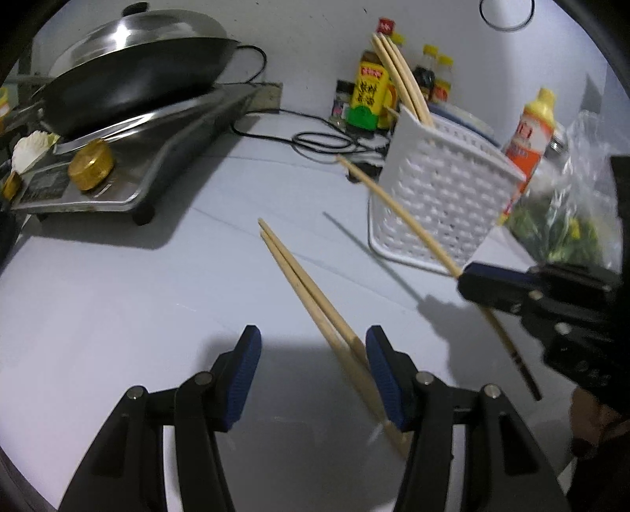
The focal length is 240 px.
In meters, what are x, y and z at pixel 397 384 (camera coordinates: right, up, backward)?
(0.029, -0.044, -0.071)

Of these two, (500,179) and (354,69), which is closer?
(500,179)

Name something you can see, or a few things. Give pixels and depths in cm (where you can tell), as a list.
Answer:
- black cable [315,137]
- basket [440,204]: 15.5 cm

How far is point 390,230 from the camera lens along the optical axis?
18.5 cm

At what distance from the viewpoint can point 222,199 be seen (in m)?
0.229

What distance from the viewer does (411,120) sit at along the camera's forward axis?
0.138m

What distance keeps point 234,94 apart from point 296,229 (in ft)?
0.809

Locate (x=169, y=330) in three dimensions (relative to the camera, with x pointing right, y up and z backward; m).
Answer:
(-0.094, -0.047, -0.131)

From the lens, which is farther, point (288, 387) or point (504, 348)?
point (504, 348)

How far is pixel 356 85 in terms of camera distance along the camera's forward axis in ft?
1.195

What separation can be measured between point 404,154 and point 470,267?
0.292 feet

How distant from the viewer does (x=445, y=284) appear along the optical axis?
19.5 cm

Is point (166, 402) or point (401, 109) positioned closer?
point (166, 402)

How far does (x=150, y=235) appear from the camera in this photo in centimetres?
18.2

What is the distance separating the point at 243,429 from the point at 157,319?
91 millimetres

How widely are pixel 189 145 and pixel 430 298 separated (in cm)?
27.5

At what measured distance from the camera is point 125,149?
140mm

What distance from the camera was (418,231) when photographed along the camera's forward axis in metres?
0.145
